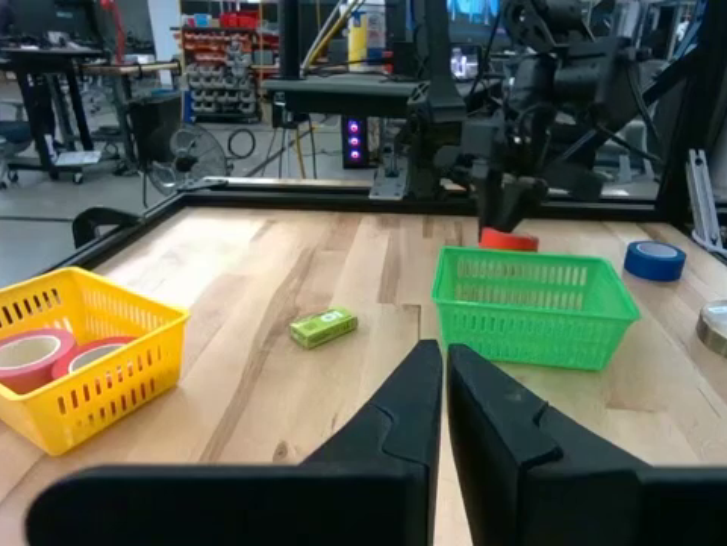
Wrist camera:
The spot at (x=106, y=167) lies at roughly 3.60 m from the camera.
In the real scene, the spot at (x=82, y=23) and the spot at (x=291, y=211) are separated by 3.27 m, point to point.
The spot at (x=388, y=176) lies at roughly 0.80 m from the camera.
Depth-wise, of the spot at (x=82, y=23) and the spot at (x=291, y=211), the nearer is the spot at (x=291, y=211).
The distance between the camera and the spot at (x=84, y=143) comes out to 3.40 m.
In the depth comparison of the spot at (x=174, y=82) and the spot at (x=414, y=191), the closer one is the spot at (x=414, y=191).
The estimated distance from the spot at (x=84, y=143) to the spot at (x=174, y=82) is 0.74 m.
